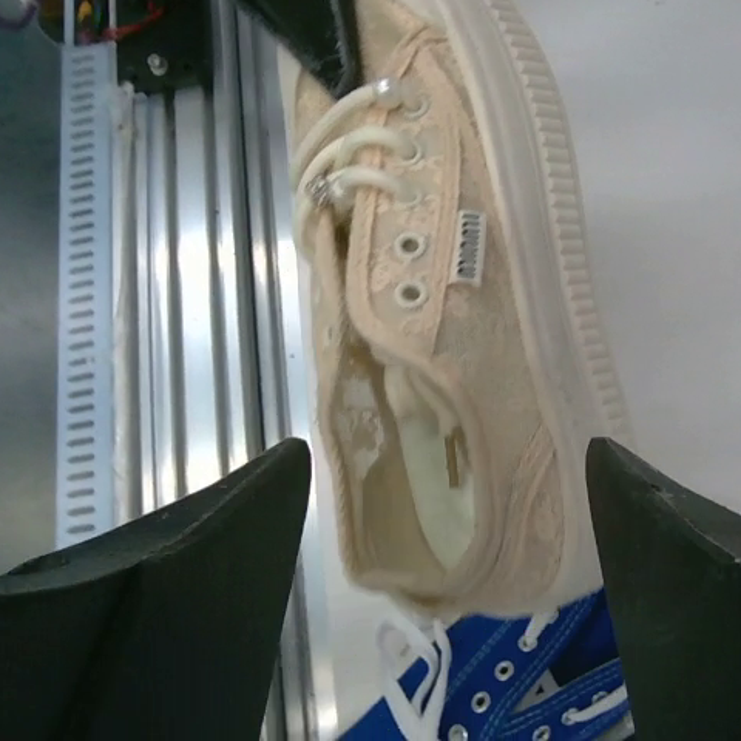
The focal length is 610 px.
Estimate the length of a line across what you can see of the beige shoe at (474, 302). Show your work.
Actual span ≈ 8.3 cm
Edges: (314, 322), (590, 289)
Apparent span = √((590 − 314)² + (322 − 289)²) = 278 px
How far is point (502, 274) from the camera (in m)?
0.17
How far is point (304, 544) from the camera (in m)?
0.36
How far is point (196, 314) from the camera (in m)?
0.40
